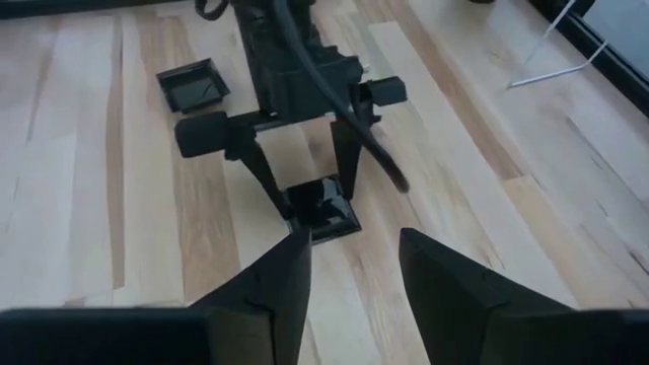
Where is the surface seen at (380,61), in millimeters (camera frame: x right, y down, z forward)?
(68, -150, 405)

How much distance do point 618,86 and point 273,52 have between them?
16.47 inches

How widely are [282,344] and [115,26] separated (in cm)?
50.7

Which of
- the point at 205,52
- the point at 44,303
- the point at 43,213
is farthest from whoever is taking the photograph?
the point at 205,52

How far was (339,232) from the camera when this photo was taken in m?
0.290

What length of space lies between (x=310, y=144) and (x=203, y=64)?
6.36 inches

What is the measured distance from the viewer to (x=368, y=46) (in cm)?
41.9

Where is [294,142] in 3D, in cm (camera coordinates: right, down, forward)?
(-3.2, -4.3, 34.4)

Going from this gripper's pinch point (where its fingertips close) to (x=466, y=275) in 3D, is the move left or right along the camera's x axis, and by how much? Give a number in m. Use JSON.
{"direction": "right", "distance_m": 0.020}

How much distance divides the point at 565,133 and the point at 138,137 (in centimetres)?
45.6

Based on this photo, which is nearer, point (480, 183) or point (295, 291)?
point (295, 291)

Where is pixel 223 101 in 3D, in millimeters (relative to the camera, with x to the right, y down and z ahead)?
(-114, -92, 370)

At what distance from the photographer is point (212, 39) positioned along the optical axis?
0.422 meters

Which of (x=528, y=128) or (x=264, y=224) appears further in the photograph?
(x=528, y=128)

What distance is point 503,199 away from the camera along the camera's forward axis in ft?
1.031

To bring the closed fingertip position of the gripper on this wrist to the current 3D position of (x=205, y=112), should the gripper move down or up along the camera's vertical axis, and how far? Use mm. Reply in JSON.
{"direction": "up", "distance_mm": 97}

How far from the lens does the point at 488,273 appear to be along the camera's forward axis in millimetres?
73

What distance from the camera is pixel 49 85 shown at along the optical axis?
377 mm

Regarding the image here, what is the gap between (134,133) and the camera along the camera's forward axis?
0.348 metres

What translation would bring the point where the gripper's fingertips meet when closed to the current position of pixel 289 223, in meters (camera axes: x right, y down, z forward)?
(-0.042, 0.017, 0.187)

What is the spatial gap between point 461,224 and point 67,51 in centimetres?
49.8

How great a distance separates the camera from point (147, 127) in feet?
1.154

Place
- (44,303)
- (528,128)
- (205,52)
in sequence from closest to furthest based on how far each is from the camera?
(44,303) → (528,128) → (205,52)

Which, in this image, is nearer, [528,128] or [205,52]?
[528,128]

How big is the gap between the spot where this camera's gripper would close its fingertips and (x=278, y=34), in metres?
0.168

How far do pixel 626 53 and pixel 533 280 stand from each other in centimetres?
32.7

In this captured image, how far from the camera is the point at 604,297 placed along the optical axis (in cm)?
27.1
